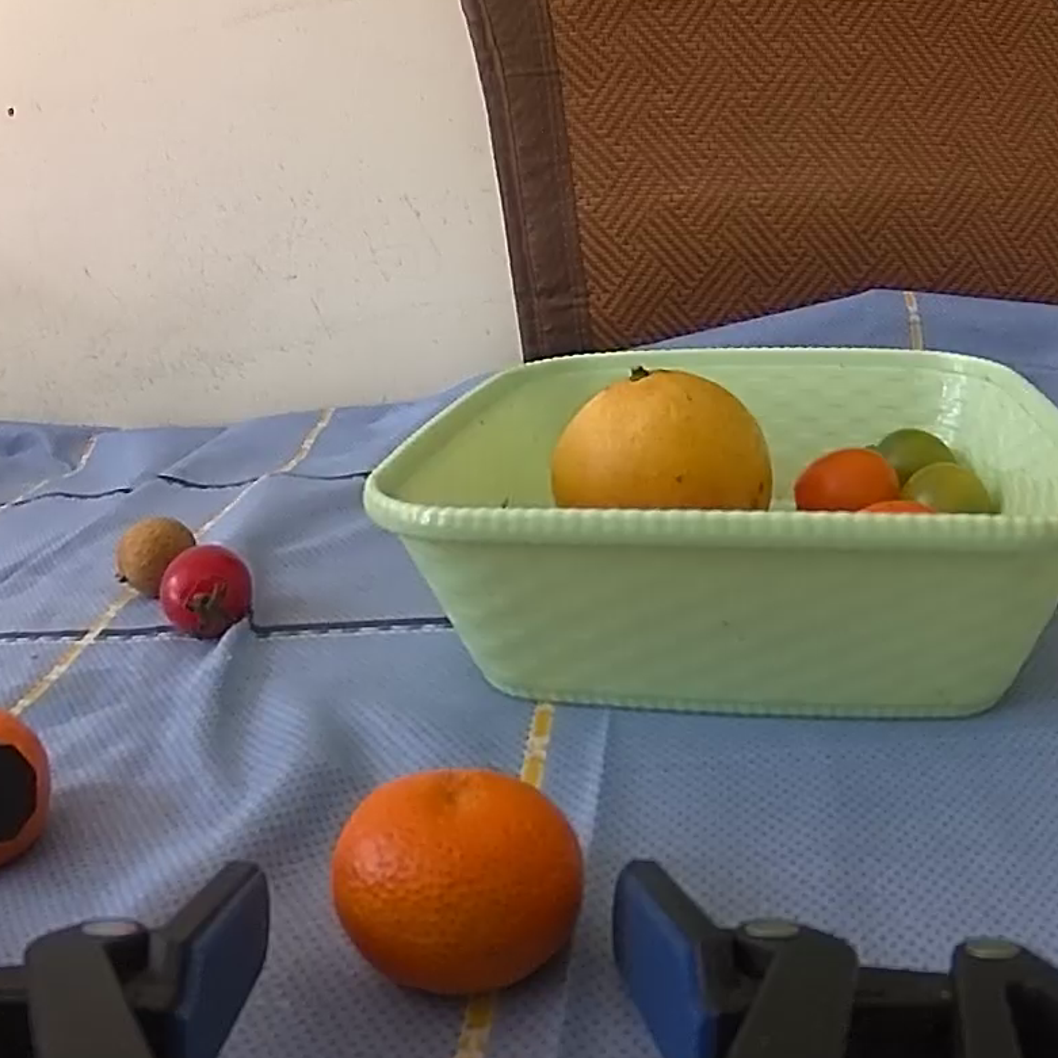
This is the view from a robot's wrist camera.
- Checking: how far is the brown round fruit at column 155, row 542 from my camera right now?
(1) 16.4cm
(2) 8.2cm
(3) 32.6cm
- (3)
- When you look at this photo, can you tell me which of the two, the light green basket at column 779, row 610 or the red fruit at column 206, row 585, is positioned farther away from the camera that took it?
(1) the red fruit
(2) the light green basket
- (1)
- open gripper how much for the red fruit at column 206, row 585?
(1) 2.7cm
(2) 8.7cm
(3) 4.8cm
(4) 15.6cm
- (1)
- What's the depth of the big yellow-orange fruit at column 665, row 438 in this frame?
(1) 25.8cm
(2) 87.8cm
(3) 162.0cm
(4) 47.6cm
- (1)
